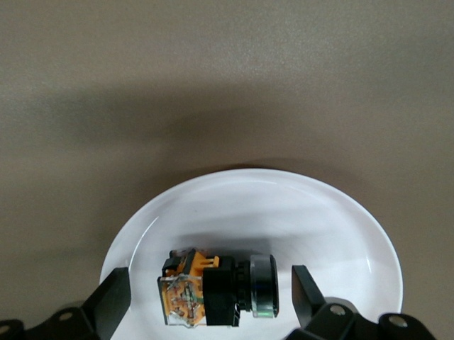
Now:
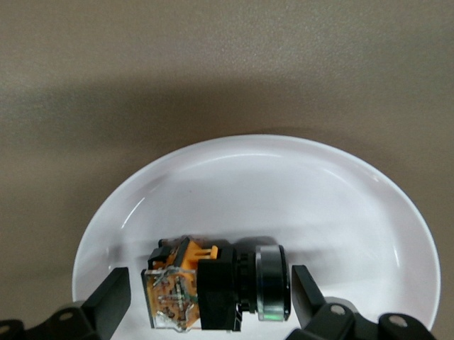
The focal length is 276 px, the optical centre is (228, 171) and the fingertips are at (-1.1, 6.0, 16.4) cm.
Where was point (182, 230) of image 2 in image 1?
[189, 242]
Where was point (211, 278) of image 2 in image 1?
[214, 283]
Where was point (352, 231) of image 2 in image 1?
[330, 241]
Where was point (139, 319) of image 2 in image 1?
[153, 317]
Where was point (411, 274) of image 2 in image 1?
[379, 276]
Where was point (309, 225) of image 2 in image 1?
[294, 237]
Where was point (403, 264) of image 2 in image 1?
[373, 268]
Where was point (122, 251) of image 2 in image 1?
[140, 261]
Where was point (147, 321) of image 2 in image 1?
[162, 319]
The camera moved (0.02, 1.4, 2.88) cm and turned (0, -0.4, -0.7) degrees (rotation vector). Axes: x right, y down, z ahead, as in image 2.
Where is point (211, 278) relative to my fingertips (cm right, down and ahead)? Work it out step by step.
Match in image 1: (214, 283)
Lens distortion: small
With the camera's turn undone = (214, 283) rotated by (0, 0.4, 0.7) degrees = (215, 283)
Parallax in y = 283 - 278 = 5 px, too small to triangulate
Depth by eye ~ 12.5 cm
Right of the camera = (x - centre x) * depth / focal length = (211 - 228) * 12.5 / 276 = -0.8 cm
Down from the camera = (y - centre y) * depth / focal length = (278 - 171) * 12.5 / 276 = 4.8 cm
From the fingertips = (right, down, depth) - fingertips = (-0.8, 4.8, 12.5) - (-1.1, 6.0, 16.4) = (0.3, -1.2, -3.9) cm
Would closing now pinch that exact spot? maybe
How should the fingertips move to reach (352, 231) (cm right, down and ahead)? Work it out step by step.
Match in image 1: (330, 241)
Lens distortion: small
With the camera's turn undone = (330, 241) rotated by (0, 0.4, 0.7) degrees = (331, 242)
Parallax in x = 331 - 352 = -21 px
Pixels from centre = 331 - 228 = 103 px
Depth = (focal length * move right - pixels from centre * move ahead) / parallax = (276 * 0.02 - 103 * 2.88) / (-21) = (5.52 - 296.64) / (-21) = -291.12 / (-21) = 13.9 cm
Right of the camera = (x - centre x) * depth / focal length = (352 - 228) * 13.9 / 276 = 6.2 cm
Down from the camera = (y - centre y) * depth / focal length = (231 - 171) * 13.9 / 276 = 3.0 cm
From the fingertips = (right, down, depth) - fingertips = (6.2, 3.0, 13.9) - (-1.1, 6.0, 16.4) = (7.3, -3.0, -2.5) cm
Would closing now pinch that exact spot? no
